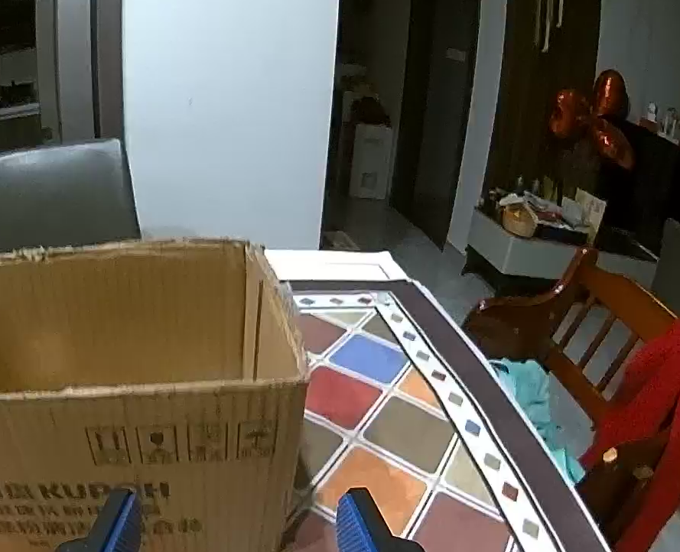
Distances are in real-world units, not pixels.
measured distance the point at (605, 128) to the point at (125, 208) - 242.6 cm
measured distance the point at (418, 176) to the point at (151, 498) - 332.2 cm
measured distance the point at (353, 396) to the point at (299, 370) - 23.5 cm
the point at (418, 176) depth value - 334.1 cm
the point at (299, 370) camera depth - 19.1 cm
camera range to the point at (125, 208) - 94.7 cm
closer: the point at (151, 498) or the point at (353, 396) - the point at (151, 498)
